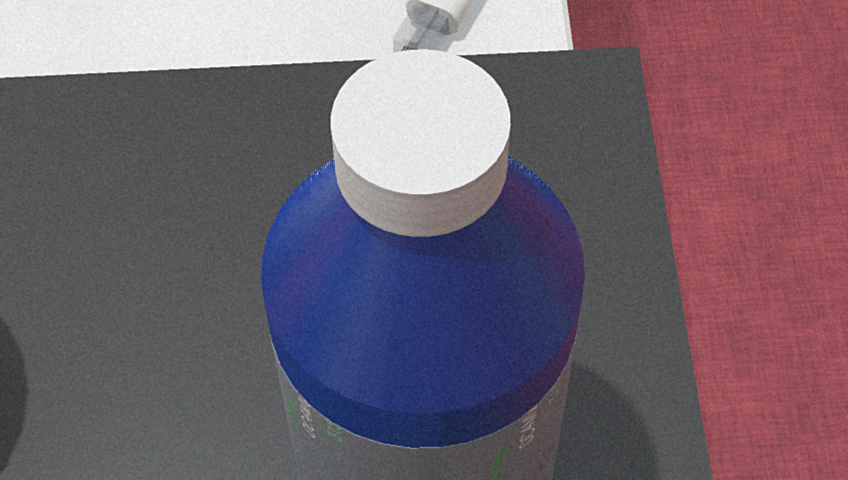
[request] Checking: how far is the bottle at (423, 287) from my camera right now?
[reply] Around 0.257 metres.
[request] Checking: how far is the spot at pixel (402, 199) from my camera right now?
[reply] Around 0.240 metres.
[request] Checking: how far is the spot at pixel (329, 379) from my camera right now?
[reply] Around 0.272 metres.
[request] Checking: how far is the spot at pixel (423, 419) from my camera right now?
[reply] Around 0.272 metres.
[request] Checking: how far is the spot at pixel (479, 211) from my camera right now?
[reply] Around 0.249 metres.
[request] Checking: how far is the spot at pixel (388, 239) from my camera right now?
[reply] Around 0.254 metres.
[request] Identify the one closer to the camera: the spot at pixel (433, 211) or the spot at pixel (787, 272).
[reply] The spot at pixel (433, 211) is nearer.
